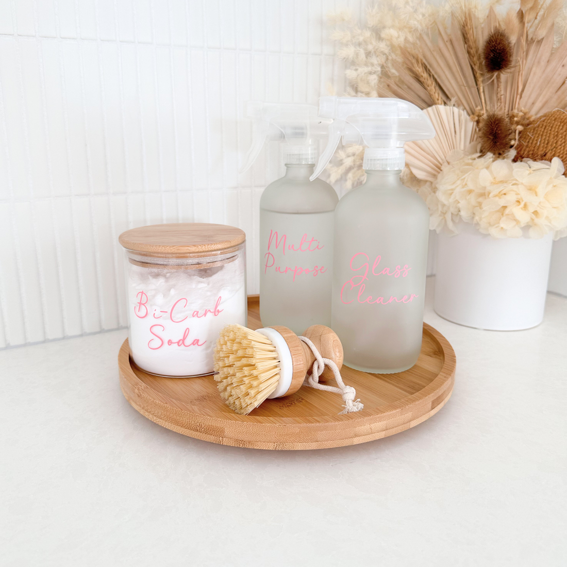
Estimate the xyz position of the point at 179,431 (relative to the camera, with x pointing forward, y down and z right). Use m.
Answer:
(0.41, 0.12, -0.08)

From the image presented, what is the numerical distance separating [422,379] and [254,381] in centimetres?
19

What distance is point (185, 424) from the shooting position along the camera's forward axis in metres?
0.41

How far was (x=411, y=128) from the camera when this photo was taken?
0.48 metres

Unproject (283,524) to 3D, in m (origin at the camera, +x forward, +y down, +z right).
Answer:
(0.33, 0.16, 0.00)

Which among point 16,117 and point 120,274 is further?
point 120,274

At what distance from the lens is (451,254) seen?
2.29 ft

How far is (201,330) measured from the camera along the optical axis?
18.8 inches

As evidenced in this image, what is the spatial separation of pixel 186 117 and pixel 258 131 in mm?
116

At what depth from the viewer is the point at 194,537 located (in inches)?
12.7

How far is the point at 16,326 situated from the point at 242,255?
0.31 meters

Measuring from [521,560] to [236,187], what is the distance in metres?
0.54

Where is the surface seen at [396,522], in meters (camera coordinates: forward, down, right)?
(0.33, 0.16, 0.07)

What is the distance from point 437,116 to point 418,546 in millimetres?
529

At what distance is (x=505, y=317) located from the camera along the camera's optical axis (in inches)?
26.5

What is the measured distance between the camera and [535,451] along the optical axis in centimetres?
41

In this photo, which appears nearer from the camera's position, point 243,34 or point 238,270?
point 238,270

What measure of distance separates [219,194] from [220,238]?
234 millimetres

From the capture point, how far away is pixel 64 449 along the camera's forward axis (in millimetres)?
413

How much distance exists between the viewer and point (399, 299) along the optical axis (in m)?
0.50

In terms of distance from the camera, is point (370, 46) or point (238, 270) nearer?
point (238, 270)
